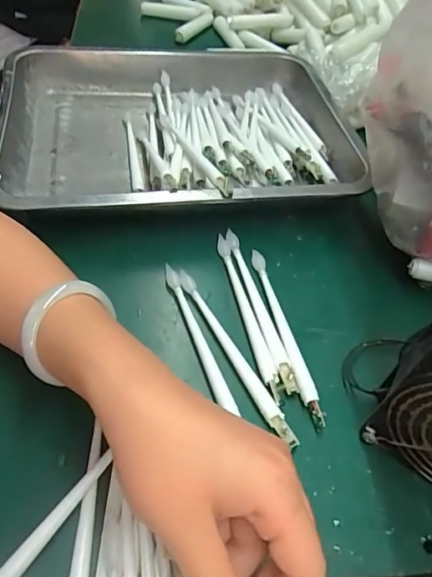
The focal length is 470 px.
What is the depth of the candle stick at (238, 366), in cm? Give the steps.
Edge pixels: (179, 274), (294, 447)
Real size ≈ 15.2 cm
Size in pixels = √((294 - 179)² + (447 - 274)²) = 208 px
Depth = focal length × real size / size in pixels = 470 × 15.2 / 208 = 34.3 cm
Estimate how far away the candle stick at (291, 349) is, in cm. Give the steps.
Edge pixels: (256, 250), (321, 429)
Real size ≈ 14.6 cm
Size in pixels = √((321 - 256)² + (429 - 250)²) = 190 px
Depth = focal length × real size / size in pixels = 470 × 14.6 / 190 = 36.1 cm
